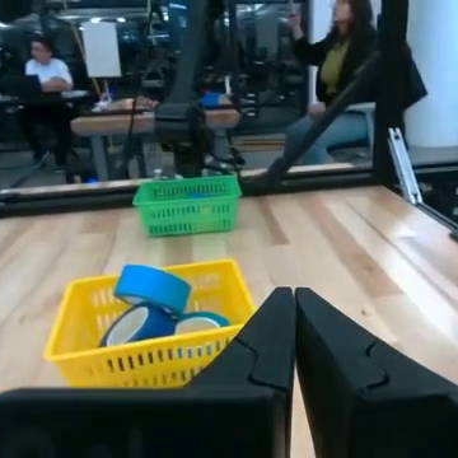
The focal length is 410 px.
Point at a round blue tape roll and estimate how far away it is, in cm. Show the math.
Position in the image: (148, 285)
Edges: (119, 281), (188, 296)
Span in the image = √((188 - 119)² + (296 - 281)²) = 71 px
Physical span ≈ 5.7 cm
Depth = focal length × physical span / span in the image = 410 × 5.7 / 71 = 32.9 cm
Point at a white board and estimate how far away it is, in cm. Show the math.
Position in the image: (99, 36)
Edges: (85, 51), (118, 48)
Span in the image = √((118 - 85)² + (51 - 48)²) = 33 px
Physical span ≈ 16.0 cm
Depth = focal length × physical span / span in the image = 410 × 16.0 / 33 = 198.8 cm
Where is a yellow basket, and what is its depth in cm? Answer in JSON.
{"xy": [157, 363], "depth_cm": 29.7}
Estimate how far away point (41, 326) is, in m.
0.408
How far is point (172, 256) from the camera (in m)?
0.544
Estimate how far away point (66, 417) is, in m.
0.035
